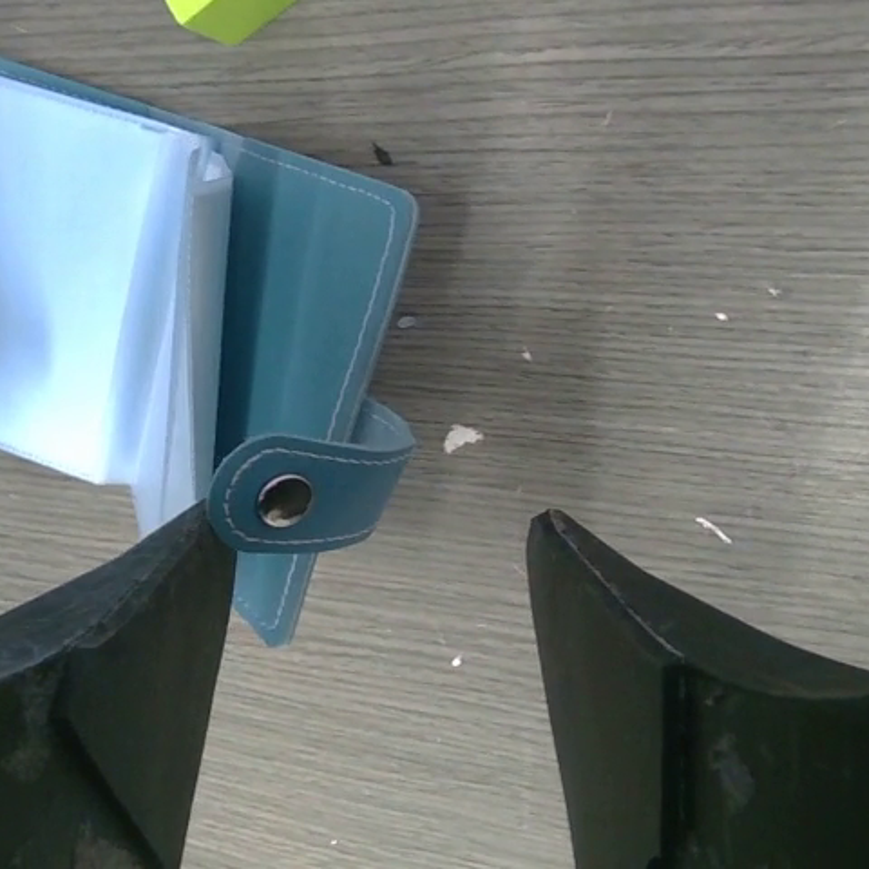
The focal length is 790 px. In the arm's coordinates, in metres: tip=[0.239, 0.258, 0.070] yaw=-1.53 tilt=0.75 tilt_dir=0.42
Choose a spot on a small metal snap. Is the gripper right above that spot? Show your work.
Small metal snap: pixel (286, 489)
Spot straight below the gripper: (379, 525)
Offset right in the picture ≈ -0.010 m
Offset up in the picture ≈ 0.011 m
Picture right, in the arm's axes = (cos(yaw), sin(yaw)) = (cos(-1.53), sin(-1.53)) = (0.041, -0.999)
Picture up, in the arm's axes = (-sin(yaw), cos(yaw)) = (0.999, 0.041)
Move = offset right × picture right + offset up × picture up = -0.010 × (0.041, -0.999) + 0.011 × (0.999, 0.041) = (0.011, 0.010) m
Goal = tip + move = (0.239, 0.258) + (0.011, 0.010) = (0.250, 0.268) m
Length of the move = √(0.011² + 0.010²) = 0.015 m
Lined up (within 0.02 m)? 0.015 < 0.02, so yes
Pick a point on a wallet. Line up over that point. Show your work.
Wallet: pixel (163, 263)
Spot straight below the gripper: (379, 525)
Offset right in the picture ≈ -0.070 m
Offset up in the picture ≈ 0.050 m
Picture right, in the arm's axes = (cos(yaw), sin(yaw)) = (cos(-1.53), sin(-1.53)) = (0.041, -0.999)
Picture up, in the arm's axes = (-sin(yaw), cos(yaw)) = (0.999, 0.041)
Move = offset right × picture right + offset up × picture up = -0.070 × (0.041, -0.999) + 0.050 × (0.999, 0.041) = (0.047, 0.072) m
Goal = tip + move = (0.239, 0.258) + (0.047, 0.072) = (0.286, 0.330) m
Length of the move = √(0.047² + 0.072²) = 0.086 m
Lined up before the move (within 0.02 m)? 0.086 ≥ 0.02, so no
